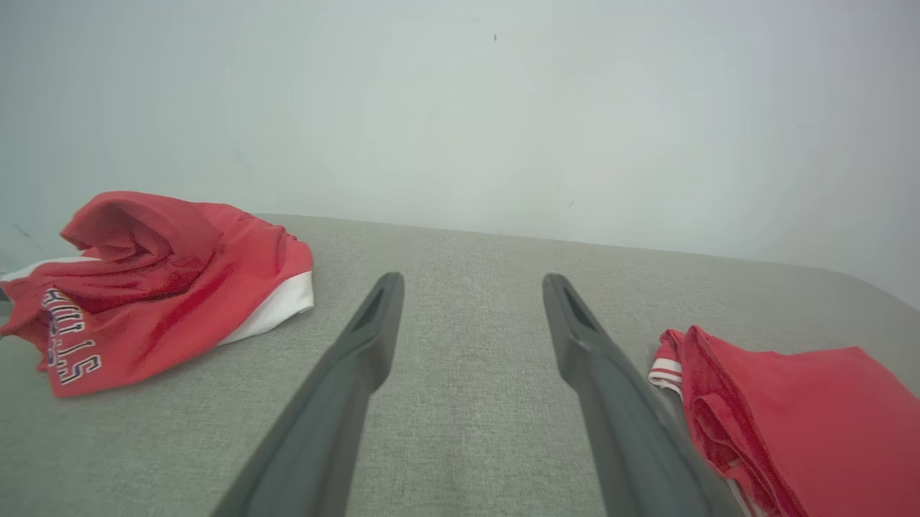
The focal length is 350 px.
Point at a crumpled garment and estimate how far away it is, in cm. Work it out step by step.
Position in the image: (154, 284)
Opposite edges: (115, 192), (182, 363)
Apparent size = sqrt((182 - 115)^2 + (363 - 192)^2) = 184 px
Physical size ≈ 10.9 cm
Depth = focal length * physical size / apparent size = 350 * 10.9 / 184 = 20.7 cm
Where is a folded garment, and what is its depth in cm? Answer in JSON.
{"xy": [791, 417], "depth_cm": 19.9}
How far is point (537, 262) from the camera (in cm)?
40.1
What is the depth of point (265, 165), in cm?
59.2
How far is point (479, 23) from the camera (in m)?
0.506
